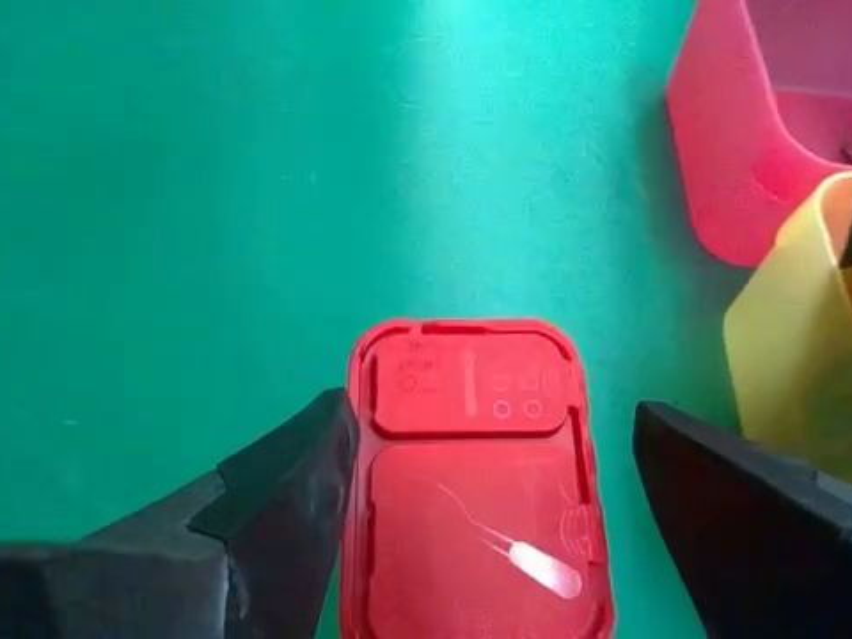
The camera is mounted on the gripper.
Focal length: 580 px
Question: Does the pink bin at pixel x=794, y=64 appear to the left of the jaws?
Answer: no

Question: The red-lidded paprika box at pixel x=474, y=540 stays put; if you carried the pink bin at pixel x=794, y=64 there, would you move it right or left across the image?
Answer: left

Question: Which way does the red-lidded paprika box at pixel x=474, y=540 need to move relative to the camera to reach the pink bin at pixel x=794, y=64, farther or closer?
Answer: farther

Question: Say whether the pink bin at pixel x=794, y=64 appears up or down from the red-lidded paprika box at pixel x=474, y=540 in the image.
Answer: up

